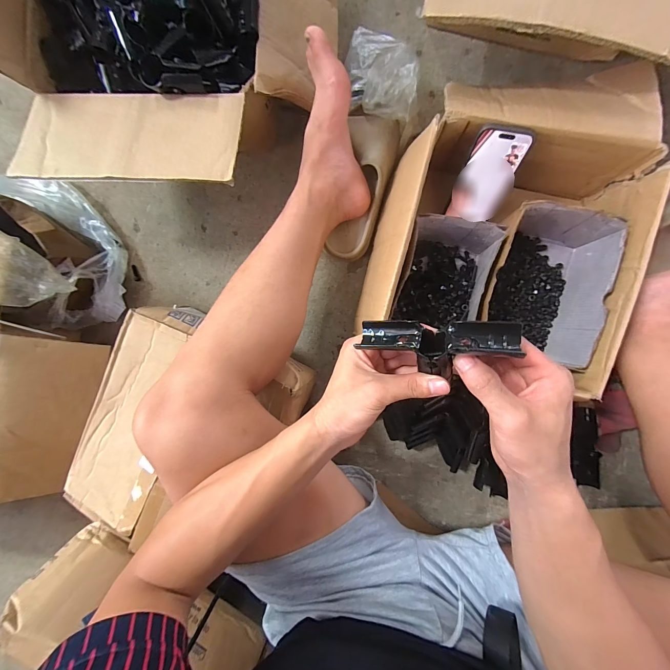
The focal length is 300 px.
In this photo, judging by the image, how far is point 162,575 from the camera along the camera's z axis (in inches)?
10.37

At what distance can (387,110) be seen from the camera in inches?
18.49

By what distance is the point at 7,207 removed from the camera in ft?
1.56

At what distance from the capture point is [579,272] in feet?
1.51

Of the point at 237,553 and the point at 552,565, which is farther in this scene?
the point at 237,553

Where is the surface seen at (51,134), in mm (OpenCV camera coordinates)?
(-381, -270, 399)

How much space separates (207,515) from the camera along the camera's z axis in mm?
277

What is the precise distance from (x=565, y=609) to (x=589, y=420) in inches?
13.44

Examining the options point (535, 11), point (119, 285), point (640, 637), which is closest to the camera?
point (640, 637)

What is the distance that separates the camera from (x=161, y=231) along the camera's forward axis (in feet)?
1.81

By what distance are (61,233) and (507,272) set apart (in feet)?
2.44

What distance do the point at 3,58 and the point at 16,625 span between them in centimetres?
70.4

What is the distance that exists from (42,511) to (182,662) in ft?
2.04

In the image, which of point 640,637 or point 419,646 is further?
point 419,646

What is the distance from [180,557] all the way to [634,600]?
1.589 ft

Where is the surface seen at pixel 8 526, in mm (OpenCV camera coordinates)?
(-672, 394, 612)

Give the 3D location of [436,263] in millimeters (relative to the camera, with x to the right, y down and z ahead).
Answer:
(173, -122, 506)

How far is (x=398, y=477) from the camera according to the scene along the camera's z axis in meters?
0.54

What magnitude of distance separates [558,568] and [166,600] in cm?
33.1

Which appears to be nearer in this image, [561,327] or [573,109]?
[573,109]

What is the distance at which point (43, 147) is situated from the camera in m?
0.39

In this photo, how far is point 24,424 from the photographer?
460mm

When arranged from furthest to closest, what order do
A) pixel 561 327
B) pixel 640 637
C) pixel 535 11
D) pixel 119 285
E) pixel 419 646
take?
pixel 119 285 > pixel 561 327 > pixel 535 11 > pixel 419 646 > pixel 640 637
